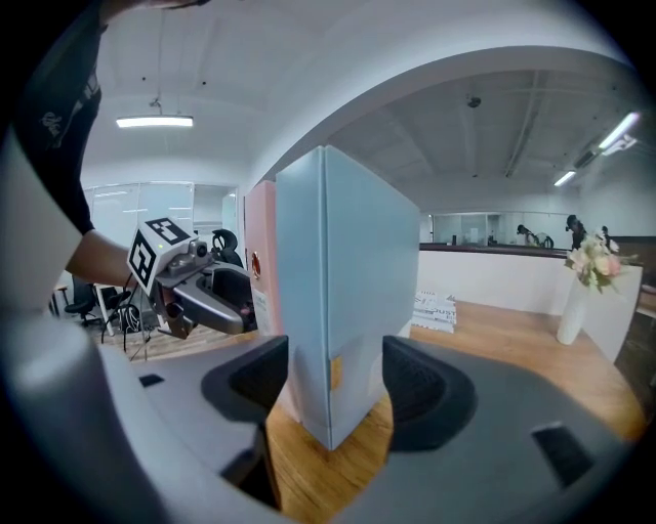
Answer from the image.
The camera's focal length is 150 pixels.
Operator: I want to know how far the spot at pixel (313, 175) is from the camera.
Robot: 8.3 centimeters from the camera.
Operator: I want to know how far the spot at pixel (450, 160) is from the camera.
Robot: 342.3 centimeters from the camera.
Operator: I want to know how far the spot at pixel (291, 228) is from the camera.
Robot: 9.8 centimeters from the camera.
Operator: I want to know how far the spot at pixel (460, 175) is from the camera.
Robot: 403.1 centimeters from the camera.
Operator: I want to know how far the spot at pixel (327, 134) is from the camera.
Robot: 130.2 centimeters from the camera.
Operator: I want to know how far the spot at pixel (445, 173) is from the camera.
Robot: 425.1 centimeters from the camera.
